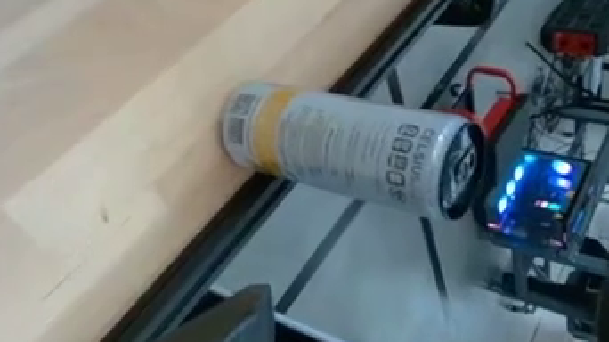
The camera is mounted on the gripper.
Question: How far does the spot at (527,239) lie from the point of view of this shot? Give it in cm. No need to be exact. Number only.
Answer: 284

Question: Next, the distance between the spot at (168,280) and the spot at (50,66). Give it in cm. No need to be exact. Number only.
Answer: 14

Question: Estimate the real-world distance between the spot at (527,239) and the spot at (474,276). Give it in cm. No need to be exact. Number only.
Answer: 48

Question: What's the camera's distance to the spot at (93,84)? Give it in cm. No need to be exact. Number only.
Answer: 30

